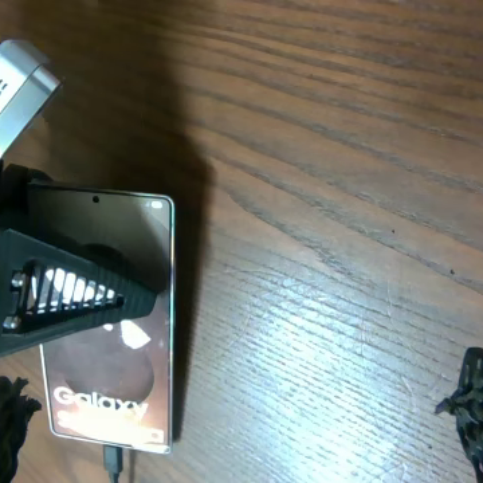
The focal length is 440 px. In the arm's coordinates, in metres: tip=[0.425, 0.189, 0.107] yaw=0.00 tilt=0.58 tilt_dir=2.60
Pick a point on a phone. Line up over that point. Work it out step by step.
Phone: pixel (109, 362)
Going straight down, the gripper lands at: (351, 287)
Error right in the picture: about -0.124 m
Error up in the picture: about -0.054 m
Picture right, in the arm's axes = (cos(yaw), sin(yaw)) = (cos(0.00), sin(0.00)) = (1.000, 0.000)
Picture up, in the arm's axes = (-sin(yaw), cos(yaw)) = (0.000, 1.000)
Move = error right * picture right + error up * picture up = -0.124 * (1.000, 0.000) + (-0.054) * (0.000, 1.000) = (-0.124, -0.054) m
Target = tip + move = (0.425, 0.189) + (-0.124, -0.054) = (0.301, 0.135) m
Distance to move = sqrt((-0.124)^2 + (-0.054)^2) = 0.135 m
Lined up already (within 0.02 m)? 0.135 >= 0.02, so no
